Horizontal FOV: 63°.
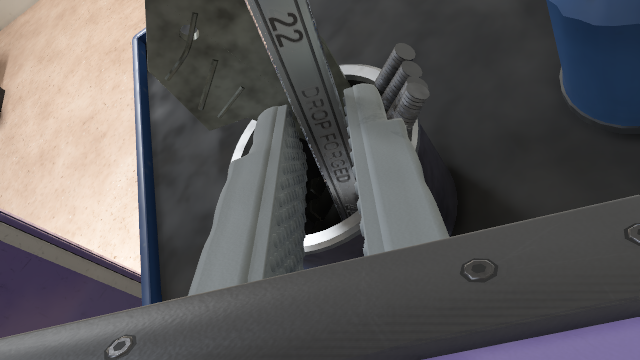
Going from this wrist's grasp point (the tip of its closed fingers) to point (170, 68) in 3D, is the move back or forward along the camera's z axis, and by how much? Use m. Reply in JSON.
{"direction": "forward", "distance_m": 0.050}

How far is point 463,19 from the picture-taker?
353 millimetres

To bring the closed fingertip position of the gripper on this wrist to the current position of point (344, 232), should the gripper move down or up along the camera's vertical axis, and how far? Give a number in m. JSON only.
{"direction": "down", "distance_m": 0.041}

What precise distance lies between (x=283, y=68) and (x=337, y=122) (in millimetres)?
33

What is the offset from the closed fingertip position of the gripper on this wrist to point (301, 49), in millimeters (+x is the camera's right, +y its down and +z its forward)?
(-7, -19, -33)

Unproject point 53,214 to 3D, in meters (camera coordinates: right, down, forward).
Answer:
(-1.166, 0.151, 2.295)

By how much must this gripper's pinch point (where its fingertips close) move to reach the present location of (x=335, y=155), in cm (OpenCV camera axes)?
(0.4, 0.9, 1.3)

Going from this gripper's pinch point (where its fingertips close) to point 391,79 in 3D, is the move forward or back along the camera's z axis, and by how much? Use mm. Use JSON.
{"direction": "forward", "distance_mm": 53}

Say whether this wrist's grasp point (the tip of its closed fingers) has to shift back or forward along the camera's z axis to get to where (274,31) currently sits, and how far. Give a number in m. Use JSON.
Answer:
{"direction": "back", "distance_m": 0.040}

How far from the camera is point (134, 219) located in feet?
6.560

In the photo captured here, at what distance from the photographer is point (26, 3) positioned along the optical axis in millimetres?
3726

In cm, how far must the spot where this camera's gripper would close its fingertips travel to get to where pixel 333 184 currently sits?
3.7

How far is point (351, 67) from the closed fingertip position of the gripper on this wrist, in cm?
9.5

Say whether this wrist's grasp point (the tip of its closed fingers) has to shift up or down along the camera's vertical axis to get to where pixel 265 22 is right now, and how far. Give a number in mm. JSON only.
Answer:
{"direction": "up", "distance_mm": 24}

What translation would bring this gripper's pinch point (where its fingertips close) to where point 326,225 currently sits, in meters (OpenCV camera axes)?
(0.002, 0.044, 0.111)

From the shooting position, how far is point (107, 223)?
207.1cm

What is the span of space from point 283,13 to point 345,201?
0.105m

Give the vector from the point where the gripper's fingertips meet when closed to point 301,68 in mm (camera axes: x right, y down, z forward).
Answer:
(-7, -15, -27)

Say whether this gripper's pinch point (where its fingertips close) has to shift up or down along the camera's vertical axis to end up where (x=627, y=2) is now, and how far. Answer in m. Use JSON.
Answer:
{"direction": "up", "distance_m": 0.050}
